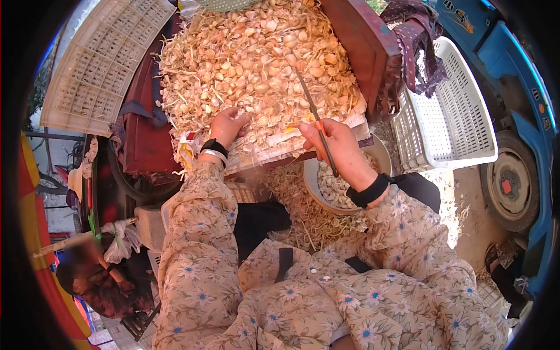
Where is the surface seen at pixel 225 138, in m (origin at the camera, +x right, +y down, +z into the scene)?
(-0.132, -0.082, 0.343)

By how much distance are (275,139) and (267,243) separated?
0.244 m

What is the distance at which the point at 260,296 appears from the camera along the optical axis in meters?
0.226

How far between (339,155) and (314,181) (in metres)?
0.458

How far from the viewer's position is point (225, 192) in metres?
0.298

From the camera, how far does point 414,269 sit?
18.9 cm

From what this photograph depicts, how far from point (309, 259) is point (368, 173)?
0.683ft

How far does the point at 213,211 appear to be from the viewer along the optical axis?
0.273 m

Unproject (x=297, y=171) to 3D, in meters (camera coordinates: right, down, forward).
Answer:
(0.028, -0.029, 0.736)

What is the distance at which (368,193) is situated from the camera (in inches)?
9.44

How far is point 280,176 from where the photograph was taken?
0.743m

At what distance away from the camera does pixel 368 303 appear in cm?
17.1

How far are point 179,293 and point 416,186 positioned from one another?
16.32 inches

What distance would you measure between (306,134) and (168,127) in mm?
424

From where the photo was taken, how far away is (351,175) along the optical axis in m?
0.243

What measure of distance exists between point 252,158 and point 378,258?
33.5cm

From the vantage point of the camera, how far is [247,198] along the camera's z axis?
0.764 meters

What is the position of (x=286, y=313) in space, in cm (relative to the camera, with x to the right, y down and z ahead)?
(-0.5, 16.6, 17.5)
